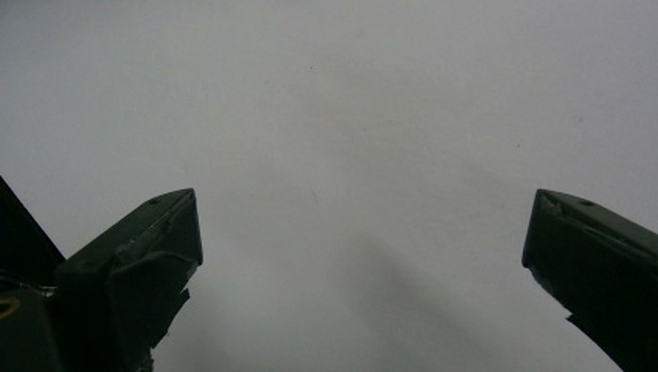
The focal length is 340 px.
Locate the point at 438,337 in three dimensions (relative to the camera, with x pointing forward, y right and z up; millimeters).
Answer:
(134, 44, -61)

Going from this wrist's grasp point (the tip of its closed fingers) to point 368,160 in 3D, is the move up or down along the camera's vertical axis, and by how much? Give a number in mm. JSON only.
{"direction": "up", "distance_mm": 19}

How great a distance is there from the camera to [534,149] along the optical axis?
166 mm

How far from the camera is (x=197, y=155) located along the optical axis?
0.17 metres

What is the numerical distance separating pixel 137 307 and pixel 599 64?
9.43 inches

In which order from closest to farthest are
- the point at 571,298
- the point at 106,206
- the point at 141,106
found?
the point at 571,298 → the point at 106,206 → the point at 141,106

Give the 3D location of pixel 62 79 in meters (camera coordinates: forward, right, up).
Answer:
(0.197, -0.157, 0.062)

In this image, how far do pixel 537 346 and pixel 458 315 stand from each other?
0.102 feet

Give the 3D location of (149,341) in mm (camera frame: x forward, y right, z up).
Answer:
(66, -35, -31)

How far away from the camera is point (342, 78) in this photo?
189 mm

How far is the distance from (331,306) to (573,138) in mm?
144

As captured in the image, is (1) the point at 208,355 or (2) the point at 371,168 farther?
(2) the point at 371,168

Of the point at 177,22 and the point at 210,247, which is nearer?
the point at 210,247

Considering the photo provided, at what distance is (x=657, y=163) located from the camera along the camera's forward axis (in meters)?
0.16

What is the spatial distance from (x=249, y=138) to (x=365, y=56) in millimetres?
82

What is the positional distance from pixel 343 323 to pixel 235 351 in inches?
1.78

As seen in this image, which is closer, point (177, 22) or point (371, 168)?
point (371, 168)

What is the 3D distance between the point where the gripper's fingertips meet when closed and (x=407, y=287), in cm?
5.3

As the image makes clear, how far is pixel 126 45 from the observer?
0.21 meters

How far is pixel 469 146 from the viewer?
6.61 inches

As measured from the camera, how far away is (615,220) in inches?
2.74

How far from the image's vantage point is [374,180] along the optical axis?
0.534 feet

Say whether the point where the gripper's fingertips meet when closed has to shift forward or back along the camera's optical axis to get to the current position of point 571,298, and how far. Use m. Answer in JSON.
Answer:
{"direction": "back", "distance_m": 0.037}

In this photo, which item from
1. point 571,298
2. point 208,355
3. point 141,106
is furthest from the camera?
point 141,106

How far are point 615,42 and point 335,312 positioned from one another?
0.21m

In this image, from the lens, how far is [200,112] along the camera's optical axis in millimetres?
184

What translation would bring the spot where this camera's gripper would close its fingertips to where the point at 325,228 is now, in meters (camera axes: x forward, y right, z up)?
(0.042, -0.010, -0.013)
